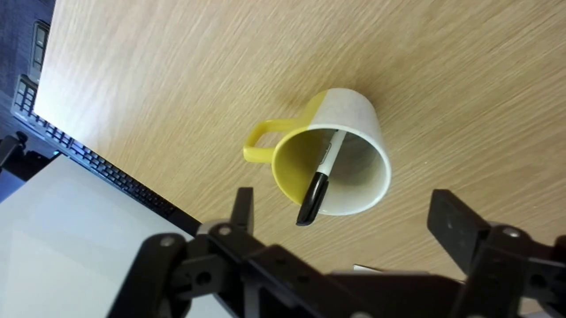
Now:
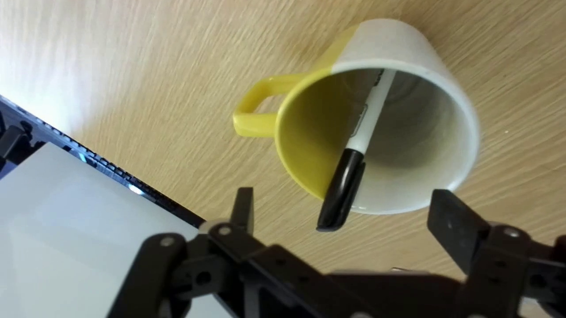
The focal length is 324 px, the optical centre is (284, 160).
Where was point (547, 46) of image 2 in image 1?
[444, 110]
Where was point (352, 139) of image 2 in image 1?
[321, 166]
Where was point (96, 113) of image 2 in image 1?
[123, 135]
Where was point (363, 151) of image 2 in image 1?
[327, 174]
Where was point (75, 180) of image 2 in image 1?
[84, 189]
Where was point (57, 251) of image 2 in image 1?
[68, 251]
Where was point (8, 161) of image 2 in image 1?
[5, 170]
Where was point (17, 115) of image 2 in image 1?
[17, 126]
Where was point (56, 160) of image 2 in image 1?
[68, 170]
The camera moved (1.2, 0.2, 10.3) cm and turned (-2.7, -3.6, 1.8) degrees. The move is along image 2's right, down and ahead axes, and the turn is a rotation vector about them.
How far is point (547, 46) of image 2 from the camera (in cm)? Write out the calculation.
Same point in image 1: (444, 110)
Lens distortion: small
Corrected for the turn = (444, 110) rotated by (2.7, 3.6, -1.8) degrees = (470, 87)
Shift in x = 470 - 547 = -77 px
Pixels from centre = 470 - 284 = 186 px
Depth = (focal length * move right - pixels from centre * move ahead) / shift = (324 * 1.2 - 186 * 10.3) / (-77) = (388.8 - 1915.8) / (-77) = -1527 / (-77) = 19.8 cm
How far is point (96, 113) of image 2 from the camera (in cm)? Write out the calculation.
Same point in image 1: (123, 135)
Lens distortion: small
Corrected for the turn = (123, 135) rotated by (2.7, 3.6, -1.8) degrees = (146, 125)
Shift in x = 146 - 96 = 50 px
Pixels from centre = 146 - 284 = -138 px
Depth = (focal length * move right - pixels from centre * move ahead) / shift = (324 * 1.2 - (-138) * 10.3) / 50 = (388.8 - (-1421.4)) / 50 = 1810.2 / 50 = 36.2 cm
